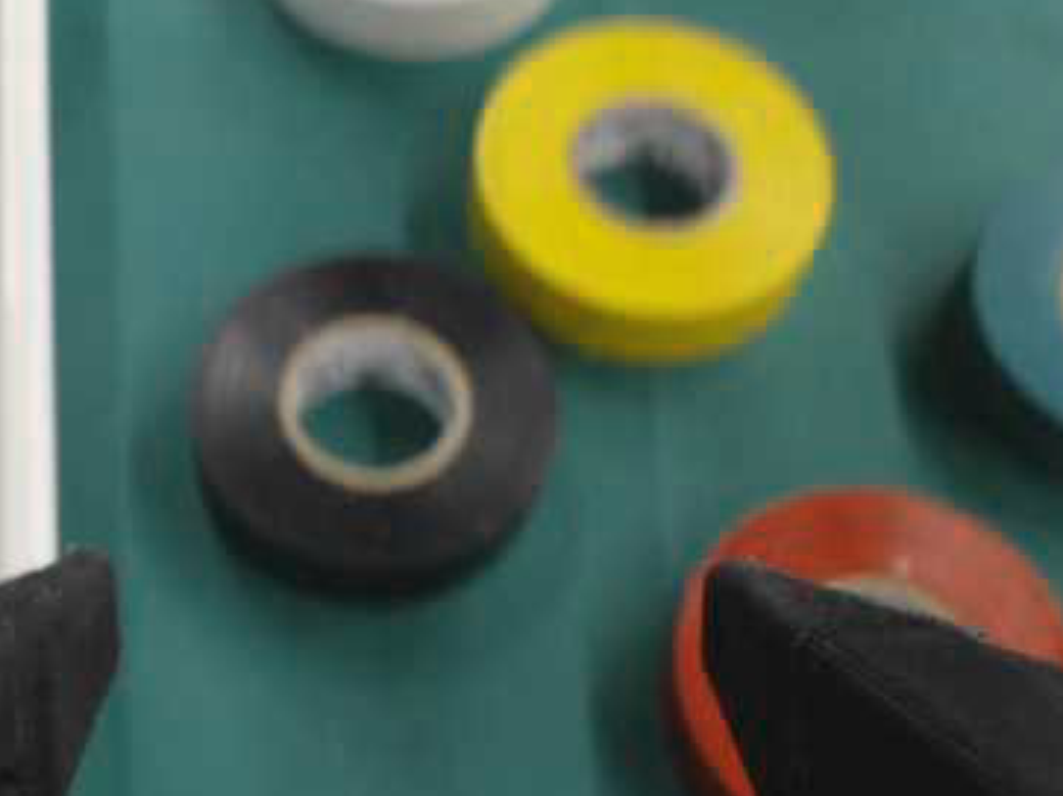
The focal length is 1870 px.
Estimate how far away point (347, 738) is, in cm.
34.4
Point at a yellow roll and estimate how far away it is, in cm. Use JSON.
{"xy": [673, 104], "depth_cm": 39.5}
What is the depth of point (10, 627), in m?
0.138
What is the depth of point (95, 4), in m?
0.424
